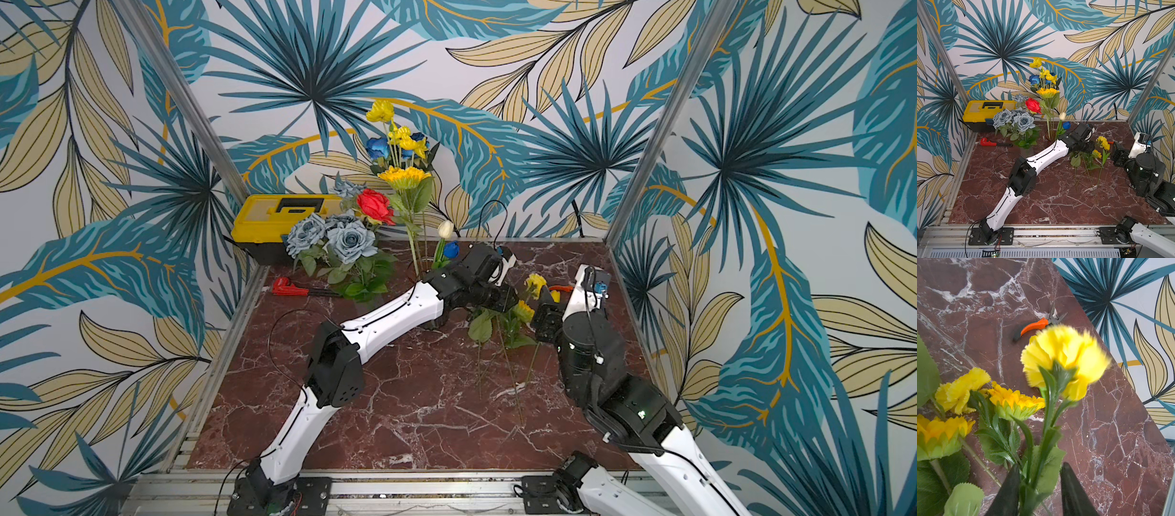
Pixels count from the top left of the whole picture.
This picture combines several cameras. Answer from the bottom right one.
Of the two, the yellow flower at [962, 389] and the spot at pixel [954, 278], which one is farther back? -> The spot at pixel [954, 278].
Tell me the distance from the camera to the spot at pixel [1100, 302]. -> 42.0 centimetres.
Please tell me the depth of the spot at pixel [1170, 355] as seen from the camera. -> 37.0 centimetres.
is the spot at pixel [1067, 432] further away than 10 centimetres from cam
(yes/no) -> Yes.
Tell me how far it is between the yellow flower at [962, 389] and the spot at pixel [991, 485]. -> 13.9 centimetres.
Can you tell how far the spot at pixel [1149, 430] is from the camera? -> 41.1 centimetres.
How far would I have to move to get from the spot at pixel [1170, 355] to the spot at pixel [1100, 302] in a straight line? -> 22.2 centimetres.
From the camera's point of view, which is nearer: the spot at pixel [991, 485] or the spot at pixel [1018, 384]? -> The spot at pixel [991, 485].
